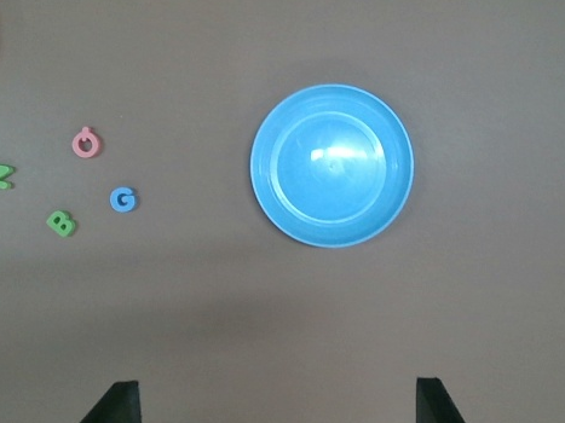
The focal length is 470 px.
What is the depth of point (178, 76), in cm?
58.7
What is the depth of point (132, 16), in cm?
58.2
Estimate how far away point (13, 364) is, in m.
0.612
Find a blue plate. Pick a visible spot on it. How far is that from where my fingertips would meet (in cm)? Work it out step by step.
Where the fingertips would meet: at (278, 387), depth ≈ 16.4 cm
Blue plate: at (332, 163), depth ≈ 58.6 cm
Ahead = object depth − fingertip depth = 58.6 − 16.4 = 42.2 cm
Right of the fingertips ≈ 4.0 cm
Down from the fingertips ≈ -12.6 cm
Straight-line distance = √(ahead² + right² + down²) = √(42.2² + 4.0² + (-12.6)²) = 44.2 cm
